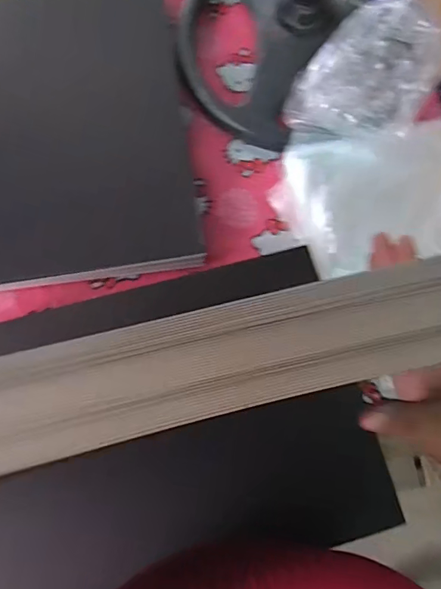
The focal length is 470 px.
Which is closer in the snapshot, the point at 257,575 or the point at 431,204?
the point at 257,575

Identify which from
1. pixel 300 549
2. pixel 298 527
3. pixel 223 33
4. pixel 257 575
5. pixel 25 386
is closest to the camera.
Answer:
pixel 25 386

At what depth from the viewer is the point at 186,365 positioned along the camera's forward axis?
0.238m

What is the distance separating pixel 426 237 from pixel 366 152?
0.528 ft

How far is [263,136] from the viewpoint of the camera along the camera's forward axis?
0.769m

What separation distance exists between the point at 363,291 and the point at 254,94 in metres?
0.603

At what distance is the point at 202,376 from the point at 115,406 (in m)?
0.046

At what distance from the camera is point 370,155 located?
2.435ft

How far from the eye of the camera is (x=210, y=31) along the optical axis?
2.717 feet

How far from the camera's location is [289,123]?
0.743 meters

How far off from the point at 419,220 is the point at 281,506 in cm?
46.9

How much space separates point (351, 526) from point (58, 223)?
64.3cm

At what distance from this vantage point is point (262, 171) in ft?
2.488

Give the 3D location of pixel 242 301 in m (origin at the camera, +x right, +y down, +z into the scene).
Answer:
(0.012, 0.004, 0.252)

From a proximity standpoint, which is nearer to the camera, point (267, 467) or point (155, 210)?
point (267, 467)

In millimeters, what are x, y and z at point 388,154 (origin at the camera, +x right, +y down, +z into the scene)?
(260, -217, 738)

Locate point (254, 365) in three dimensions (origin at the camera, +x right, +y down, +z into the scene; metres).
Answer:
(0.017, 0.036, 0.239)

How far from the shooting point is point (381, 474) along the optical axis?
23.68 inches

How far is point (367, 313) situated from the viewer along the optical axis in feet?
0.822

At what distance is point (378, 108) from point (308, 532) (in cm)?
60.0

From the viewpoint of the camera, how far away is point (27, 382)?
0.765ft

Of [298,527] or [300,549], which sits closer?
[300,549]

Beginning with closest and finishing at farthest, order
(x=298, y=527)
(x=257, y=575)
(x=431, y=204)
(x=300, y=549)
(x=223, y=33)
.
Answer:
(x=257, y=575) < (x=300, y=549) < (x=298, y=527) < (x=431, y=204) < (x=223, y=33)
